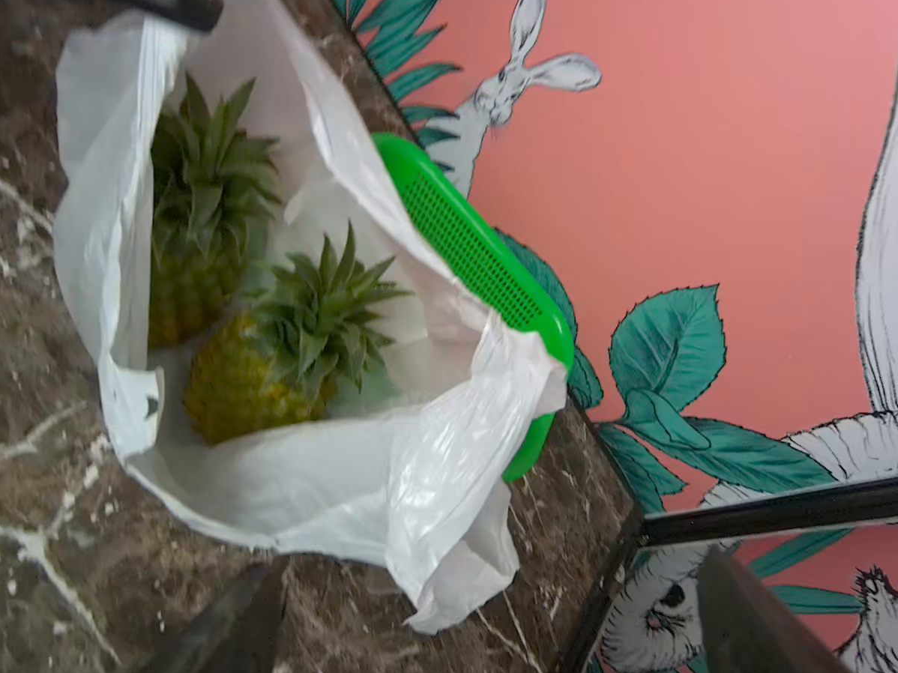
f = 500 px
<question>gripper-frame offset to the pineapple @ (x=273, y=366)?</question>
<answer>13.9 cm left; 9.4 cm down; 21.0 cm forward</answer>
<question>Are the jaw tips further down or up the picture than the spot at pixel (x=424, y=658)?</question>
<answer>up</answer>
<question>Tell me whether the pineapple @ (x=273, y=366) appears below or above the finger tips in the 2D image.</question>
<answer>above</answer>
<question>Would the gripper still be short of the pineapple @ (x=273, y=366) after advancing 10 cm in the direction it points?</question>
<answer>yes</answer>
